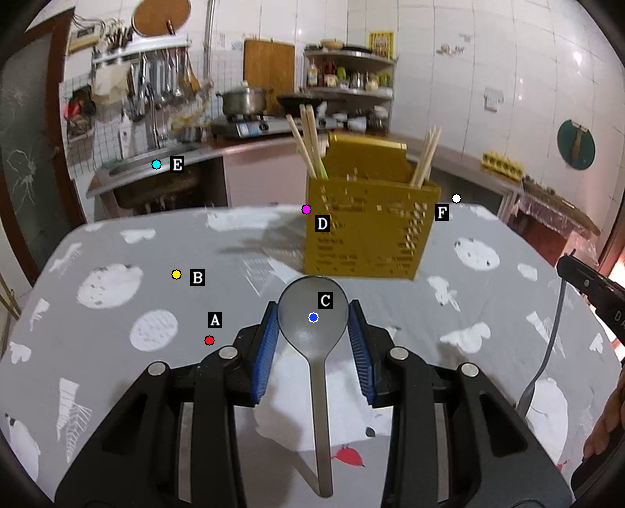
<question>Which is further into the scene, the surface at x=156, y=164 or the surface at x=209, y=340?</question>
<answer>The surface at x=156, y=164.</answer>
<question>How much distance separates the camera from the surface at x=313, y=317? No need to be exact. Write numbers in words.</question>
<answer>Eleven centimetres.</answer>
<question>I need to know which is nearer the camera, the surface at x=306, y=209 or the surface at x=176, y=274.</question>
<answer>The surface at x=176, y=274.</answer>
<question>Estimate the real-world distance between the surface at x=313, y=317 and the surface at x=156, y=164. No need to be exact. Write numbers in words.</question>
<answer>Ninety-six centimetres.</answer>
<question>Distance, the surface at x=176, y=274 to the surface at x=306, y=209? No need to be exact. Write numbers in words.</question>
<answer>Twenty-five centimetres.</answer>
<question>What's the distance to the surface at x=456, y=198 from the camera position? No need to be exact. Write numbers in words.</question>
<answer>One hundred eighteen centimetres.</answer>
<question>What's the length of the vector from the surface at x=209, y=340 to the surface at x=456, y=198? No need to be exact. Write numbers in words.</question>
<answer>One hundred thirty-eight centimetres.</answer>
